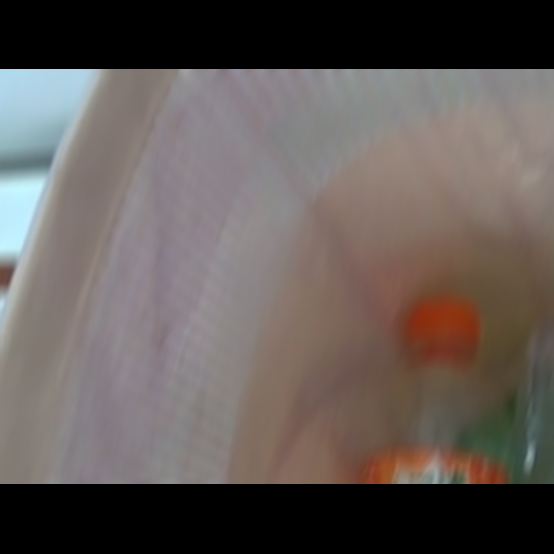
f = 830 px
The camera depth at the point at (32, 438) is 18cm.
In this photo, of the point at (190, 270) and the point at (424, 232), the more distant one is the point at (424, 232).
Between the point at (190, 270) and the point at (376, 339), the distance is 14cm.
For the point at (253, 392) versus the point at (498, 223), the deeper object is the point at (498, 223).
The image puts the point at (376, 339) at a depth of 35cm.
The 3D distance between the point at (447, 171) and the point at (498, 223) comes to 4cm.
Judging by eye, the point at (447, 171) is 30cm from the camera.
